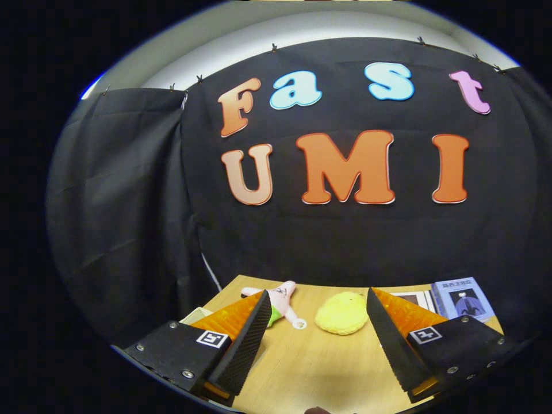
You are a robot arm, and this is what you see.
Input: From this vantage point, how far off is the surface at column 203, row 207? I need it in mm.
Output: 1087 mm
Input: In this photo, does the blue book at column 462, row 299 lie less than 130 mm from the point the shot was taken from?
Output: No
Input: Given the round yellow plush toy at column 341, row 314 and the pink star-shaped plush toy at column 284, row 301, return the one closer to the camera.
Output: The round yellow plush toy
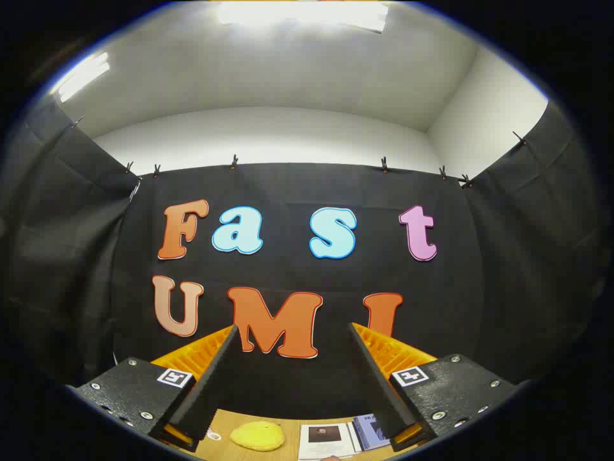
Input: From this vantage point, how far off is the wall at column 278, row 137? I need it in mm.
Output: 1840 mm
Input: In this photo, does the surface at column 263, row 126 lie less than 3000 mm from the point the shot was taken from?
Output: Yes
Input: Given the surface at column 160, row 175 and the surface at column 459, row 300, return the one closer to the camera.
Output: The surface at column 459, row 300
